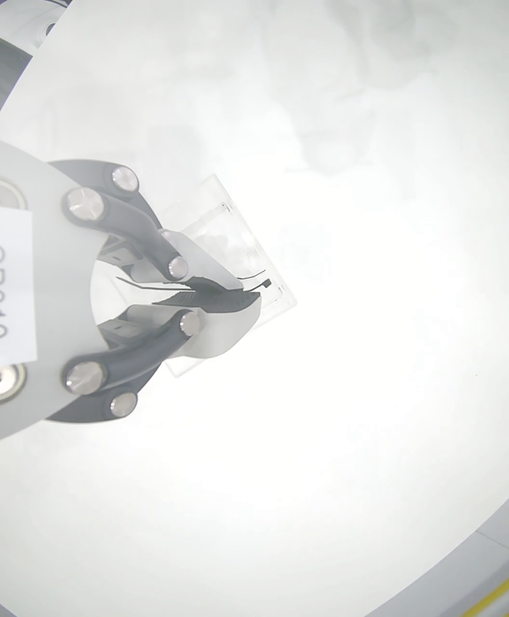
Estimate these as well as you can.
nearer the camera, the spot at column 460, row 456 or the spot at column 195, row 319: the spot at column 195, row 319
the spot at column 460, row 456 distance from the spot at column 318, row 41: 0.363 m
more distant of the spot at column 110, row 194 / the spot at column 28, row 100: the spot at column 28, row 100
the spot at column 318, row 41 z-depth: 0.165 m
